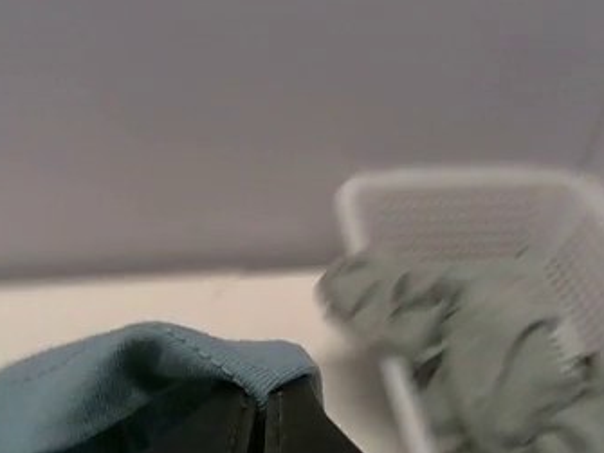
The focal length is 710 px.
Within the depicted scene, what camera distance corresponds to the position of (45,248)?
66.7 cm

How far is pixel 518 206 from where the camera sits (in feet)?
2.350

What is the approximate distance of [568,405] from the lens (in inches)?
19.50

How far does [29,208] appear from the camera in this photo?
634 millimetres

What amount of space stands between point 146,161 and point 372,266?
22.0cm

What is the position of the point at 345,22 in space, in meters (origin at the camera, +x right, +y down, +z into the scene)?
(0.034, -0.160, 0.575)

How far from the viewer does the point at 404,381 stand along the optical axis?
0.507 metres

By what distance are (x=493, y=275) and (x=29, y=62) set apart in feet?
1.288

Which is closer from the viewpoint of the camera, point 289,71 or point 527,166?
point 289,71

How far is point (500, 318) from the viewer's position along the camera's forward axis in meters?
0.515

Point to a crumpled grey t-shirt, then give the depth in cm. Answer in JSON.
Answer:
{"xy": [534, 379], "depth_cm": 49.9}

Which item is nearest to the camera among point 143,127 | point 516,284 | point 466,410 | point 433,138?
point 466,410

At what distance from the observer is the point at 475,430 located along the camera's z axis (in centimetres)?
49.6

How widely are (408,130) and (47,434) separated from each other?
1.851 feet

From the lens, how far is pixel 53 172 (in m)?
0.615

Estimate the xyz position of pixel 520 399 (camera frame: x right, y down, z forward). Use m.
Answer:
(0.156, 0.123, 0.494)

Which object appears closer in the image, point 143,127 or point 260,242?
point 143,127

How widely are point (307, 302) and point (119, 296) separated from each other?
0.596 ft
